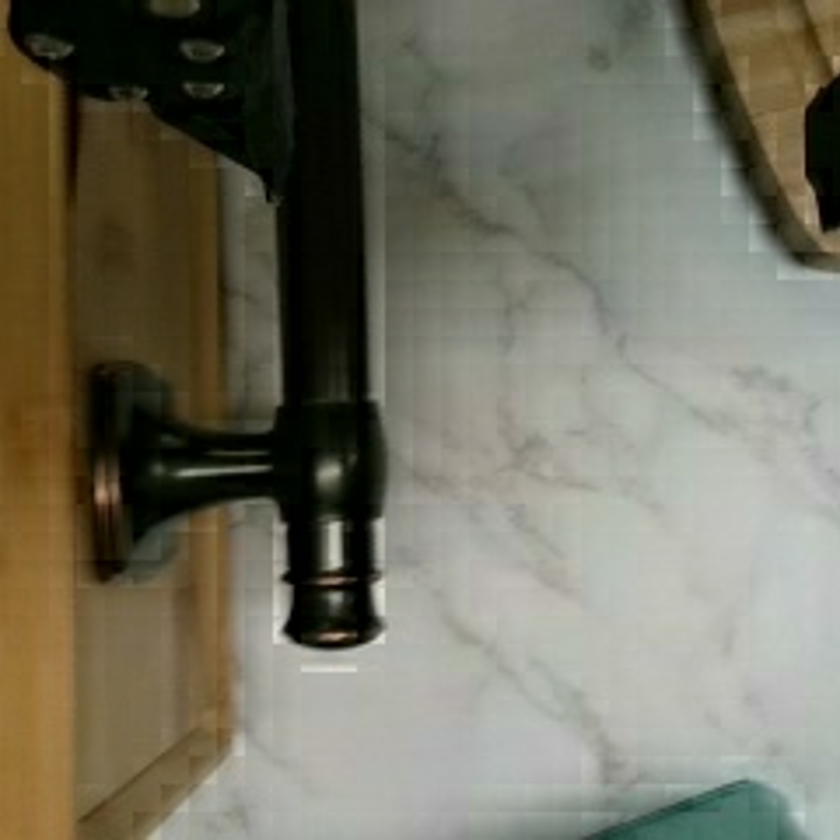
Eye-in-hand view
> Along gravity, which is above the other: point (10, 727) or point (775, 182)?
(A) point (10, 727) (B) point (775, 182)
(A) point (10, 727)
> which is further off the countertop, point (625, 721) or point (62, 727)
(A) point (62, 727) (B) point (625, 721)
(A) point (62, 727)
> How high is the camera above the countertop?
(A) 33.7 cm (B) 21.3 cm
(A) 33.7 cm
